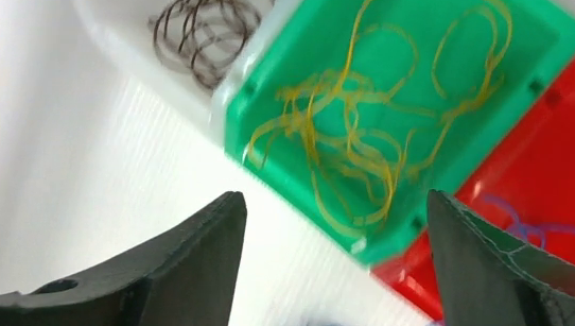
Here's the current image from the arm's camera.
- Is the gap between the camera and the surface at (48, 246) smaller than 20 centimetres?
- no
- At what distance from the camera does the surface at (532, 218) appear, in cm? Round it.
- 28 centimetres
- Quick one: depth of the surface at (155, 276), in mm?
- 84 millimetres
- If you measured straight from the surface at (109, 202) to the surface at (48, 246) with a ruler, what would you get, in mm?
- 73 millimetres
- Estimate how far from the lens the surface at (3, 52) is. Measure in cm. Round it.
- 38 centimetres
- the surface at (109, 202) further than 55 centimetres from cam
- no
